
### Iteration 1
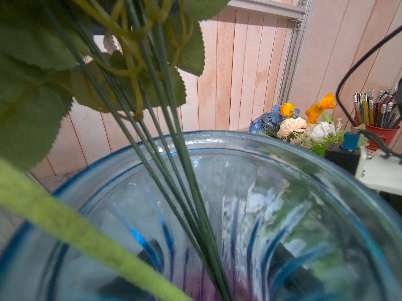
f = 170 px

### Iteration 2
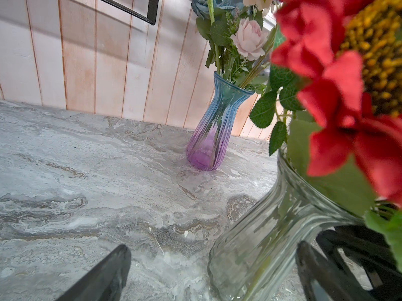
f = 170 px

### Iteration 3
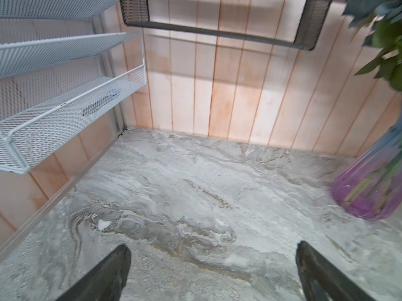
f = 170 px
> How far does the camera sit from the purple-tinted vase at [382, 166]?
0.27 metres
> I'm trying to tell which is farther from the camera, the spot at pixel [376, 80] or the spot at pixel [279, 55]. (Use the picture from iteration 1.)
The spot at pixel [279, 55]
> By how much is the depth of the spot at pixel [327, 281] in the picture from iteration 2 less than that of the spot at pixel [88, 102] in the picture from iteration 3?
0.25 metres
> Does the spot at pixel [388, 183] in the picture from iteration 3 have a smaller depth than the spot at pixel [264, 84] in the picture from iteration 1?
Yes
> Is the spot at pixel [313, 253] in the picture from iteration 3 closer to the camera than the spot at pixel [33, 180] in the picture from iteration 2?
Yes
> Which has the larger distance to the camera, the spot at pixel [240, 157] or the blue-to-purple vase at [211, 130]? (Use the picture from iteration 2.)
The spot at pixel [240, 157]
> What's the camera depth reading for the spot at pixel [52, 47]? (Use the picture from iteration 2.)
0.42 metres
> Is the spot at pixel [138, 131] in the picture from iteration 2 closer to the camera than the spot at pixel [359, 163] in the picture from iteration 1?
No
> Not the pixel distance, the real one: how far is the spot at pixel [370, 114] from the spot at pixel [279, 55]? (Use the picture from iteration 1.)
0.38 metres
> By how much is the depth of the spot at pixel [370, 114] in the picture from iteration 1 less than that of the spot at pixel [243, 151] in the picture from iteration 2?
0.25 metres
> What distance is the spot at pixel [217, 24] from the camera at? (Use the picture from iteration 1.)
0.49 metres
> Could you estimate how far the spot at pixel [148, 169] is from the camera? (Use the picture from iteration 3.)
0.40 metres
